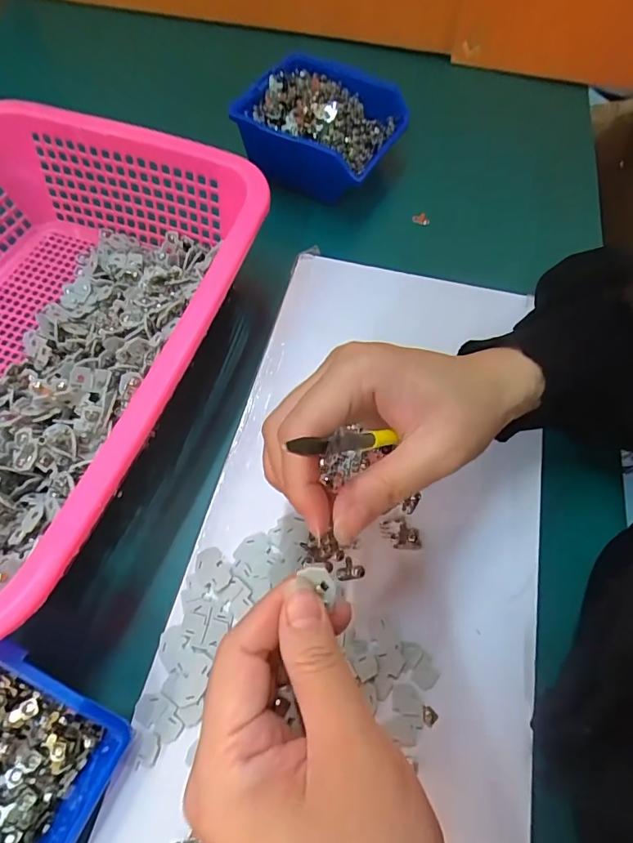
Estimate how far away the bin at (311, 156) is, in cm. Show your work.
Endpoints: (272, 181), (376, 78)
Actual size ≈ 14.1 cm
Size in pixels = √((376 − 272)² + (181 − 78)²) = 146 px
Focal length ≈ 470 px
Depth = focal length × actual size / size in pixels = 470 × 14.1 / 146 = 45.4 cm
